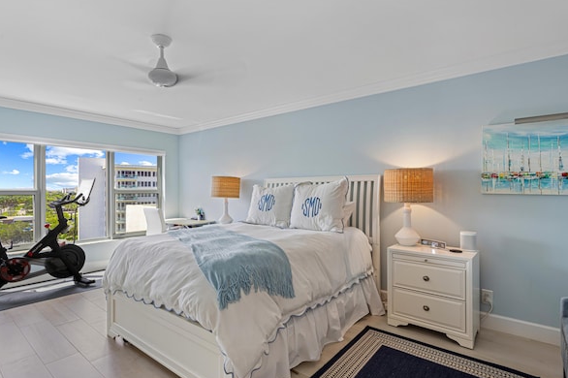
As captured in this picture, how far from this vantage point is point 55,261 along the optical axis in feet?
12.0

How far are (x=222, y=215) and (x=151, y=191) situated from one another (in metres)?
1.61

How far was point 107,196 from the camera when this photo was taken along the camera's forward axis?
4858mm

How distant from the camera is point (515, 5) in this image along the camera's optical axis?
75.3 inches

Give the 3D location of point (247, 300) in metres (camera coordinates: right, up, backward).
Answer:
(-0.21, -0.63, -1.69)

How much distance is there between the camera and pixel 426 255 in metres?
2.52

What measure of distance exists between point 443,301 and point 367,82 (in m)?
2.22

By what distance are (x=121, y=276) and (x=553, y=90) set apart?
3702mm

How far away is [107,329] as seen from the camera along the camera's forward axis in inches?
99.8

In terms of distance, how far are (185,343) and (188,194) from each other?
3.97m

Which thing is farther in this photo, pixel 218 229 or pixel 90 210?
pixel 90 210

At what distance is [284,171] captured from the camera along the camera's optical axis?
13.5ft

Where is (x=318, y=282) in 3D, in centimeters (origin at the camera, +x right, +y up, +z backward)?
(26, -70, -225)

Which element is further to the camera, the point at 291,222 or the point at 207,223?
the point at 207,223

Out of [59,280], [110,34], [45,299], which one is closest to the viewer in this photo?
[110,34]

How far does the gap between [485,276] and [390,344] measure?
1102mm

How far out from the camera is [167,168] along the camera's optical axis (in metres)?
5.53

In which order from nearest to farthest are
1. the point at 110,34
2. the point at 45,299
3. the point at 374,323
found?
the point at 110,34, the point at 374,323, the point at 45,299

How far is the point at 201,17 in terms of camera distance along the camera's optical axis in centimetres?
198

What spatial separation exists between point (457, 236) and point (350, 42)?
6.49 ft

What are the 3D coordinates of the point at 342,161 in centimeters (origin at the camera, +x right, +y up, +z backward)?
(68, 32, -355)

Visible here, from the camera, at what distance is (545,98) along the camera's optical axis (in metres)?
2.49
